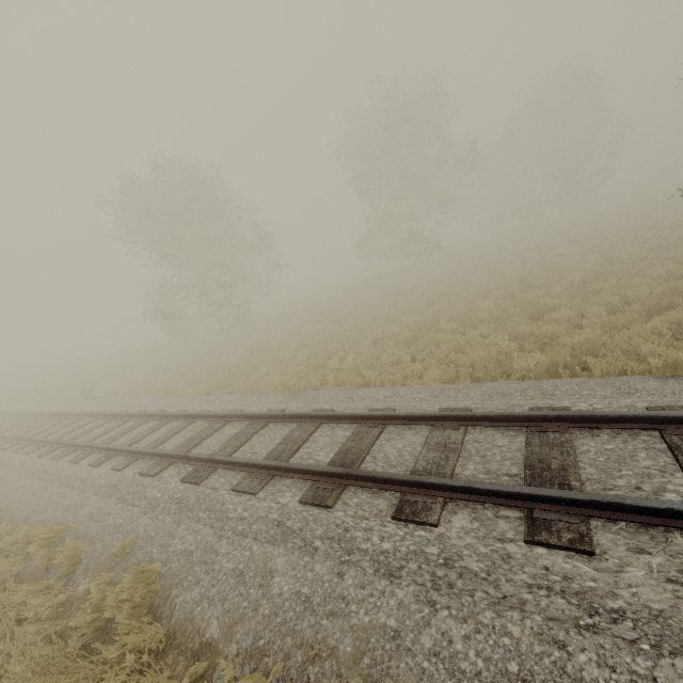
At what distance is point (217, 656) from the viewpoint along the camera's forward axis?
3439 millimetres

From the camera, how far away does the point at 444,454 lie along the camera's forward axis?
4781mm

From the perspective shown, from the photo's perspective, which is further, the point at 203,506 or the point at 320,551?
the point at 203,506

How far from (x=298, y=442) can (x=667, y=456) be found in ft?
16.7

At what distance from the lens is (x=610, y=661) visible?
2.43 meters

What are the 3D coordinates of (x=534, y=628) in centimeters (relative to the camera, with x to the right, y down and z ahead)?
(155, 230, 274)

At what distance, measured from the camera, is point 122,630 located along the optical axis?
3773 mm

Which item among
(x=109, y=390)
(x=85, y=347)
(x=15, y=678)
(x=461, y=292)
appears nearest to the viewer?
(x=15, y=678)

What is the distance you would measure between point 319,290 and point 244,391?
26319 millimetres

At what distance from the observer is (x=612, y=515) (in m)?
3.21

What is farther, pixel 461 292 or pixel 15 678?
pixel 461 292

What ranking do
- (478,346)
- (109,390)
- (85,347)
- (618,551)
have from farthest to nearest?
1. (85,347)
2. (109,390)
3. (478,346)
4. (618,551)

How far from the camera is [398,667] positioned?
275 centimetres

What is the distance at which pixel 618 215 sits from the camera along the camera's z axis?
89.9ft

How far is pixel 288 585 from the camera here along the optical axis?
3732 mm

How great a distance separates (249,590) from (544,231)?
33853 mm

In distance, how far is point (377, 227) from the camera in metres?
32.6

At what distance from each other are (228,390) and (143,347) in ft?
81.9

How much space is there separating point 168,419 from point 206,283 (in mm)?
14646

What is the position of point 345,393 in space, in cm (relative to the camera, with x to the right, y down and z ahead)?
(9, 126, 833)

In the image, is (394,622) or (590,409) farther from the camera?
(590,409)
